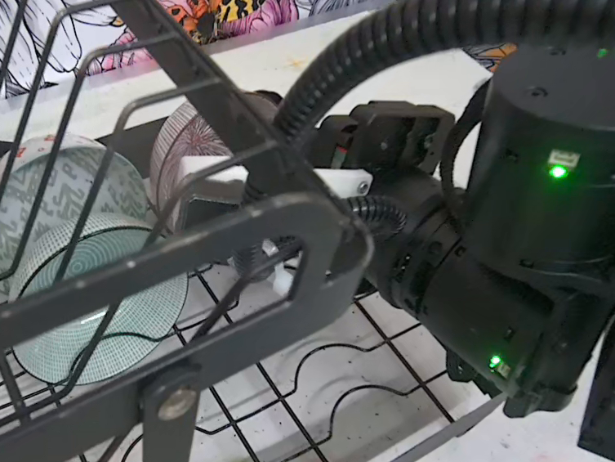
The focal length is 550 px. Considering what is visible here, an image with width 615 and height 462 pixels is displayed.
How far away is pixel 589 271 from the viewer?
21.3cm

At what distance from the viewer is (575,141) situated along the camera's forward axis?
18.4cm

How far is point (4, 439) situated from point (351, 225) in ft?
0.251

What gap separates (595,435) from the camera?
22.3cm

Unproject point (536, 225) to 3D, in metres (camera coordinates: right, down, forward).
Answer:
(0.071, 0.000, 0.203)

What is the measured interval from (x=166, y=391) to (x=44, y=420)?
0.022 m

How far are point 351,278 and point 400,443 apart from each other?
284mm

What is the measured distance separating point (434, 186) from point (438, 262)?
0.134ft

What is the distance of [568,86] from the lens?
7.76 inches

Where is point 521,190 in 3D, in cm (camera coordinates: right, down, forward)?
(6.5, -1.1, 19.9)

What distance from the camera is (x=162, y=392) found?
9.6 cm

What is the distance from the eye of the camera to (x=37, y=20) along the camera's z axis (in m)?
0.507

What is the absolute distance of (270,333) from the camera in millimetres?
112

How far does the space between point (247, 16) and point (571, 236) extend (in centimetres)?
55.7

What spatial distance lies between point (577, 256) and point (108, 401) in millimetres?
171

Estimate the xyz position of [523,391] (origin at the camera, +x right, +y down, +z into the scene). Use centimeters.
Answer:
(8.5, 6.3, 24.4)

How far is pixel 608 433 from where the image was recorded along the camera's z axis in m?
0.218

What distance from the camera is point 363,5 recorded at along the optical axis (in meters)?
0.810
